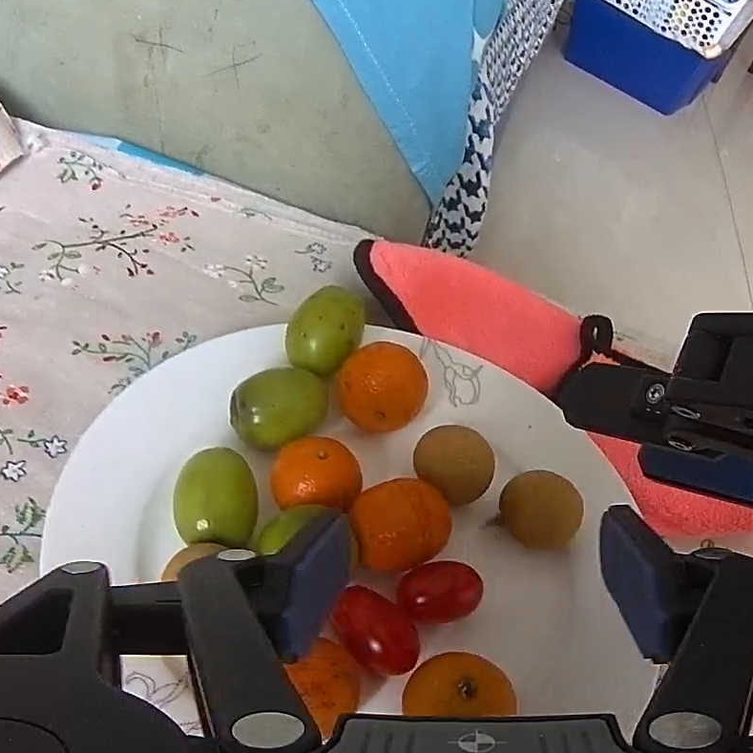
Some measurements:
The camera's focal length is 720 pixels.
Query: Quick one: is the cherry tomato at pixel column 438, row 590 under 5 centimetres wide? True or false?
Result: true
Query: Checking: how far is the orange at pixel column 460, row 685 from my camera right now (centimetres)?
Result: It's roughly 17.6 centimetres from the lens.
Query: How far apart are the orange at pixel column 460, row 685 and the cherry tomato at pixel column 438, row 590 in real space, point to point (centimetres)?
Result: approx 3.7 centimetres
